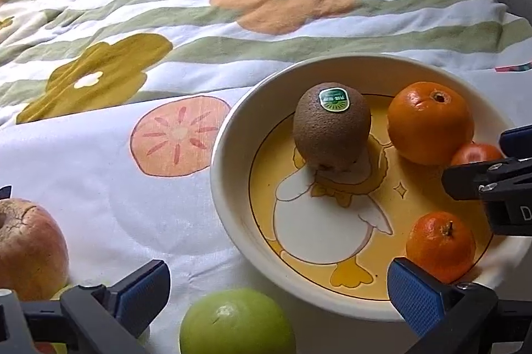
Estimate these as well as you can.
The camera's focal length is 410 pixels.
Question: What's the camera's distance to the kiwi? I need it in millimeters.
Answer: 239mm

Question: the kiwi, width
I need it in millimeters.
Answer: 47mm

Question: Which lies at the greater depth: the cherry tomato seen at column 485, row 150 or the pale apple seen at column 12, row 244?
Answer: the cherry tomato

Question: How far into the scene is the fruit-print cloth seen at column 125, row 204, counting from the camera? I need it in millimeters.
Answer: 260mm

